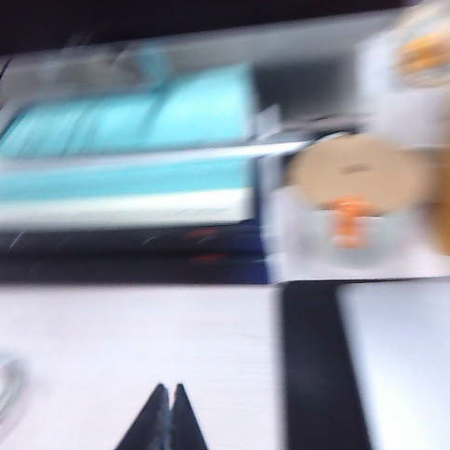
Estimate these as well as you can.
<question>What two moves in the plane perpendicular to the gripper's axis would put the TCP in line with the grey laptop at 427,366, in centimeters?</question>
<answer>It's 14.5 cm right and 14.1 cm down in the gripper's frame.</answer>
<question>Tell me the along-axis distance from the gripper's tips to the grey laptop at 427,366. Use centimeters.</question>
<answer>Approximately 12.9 cm.</answer>
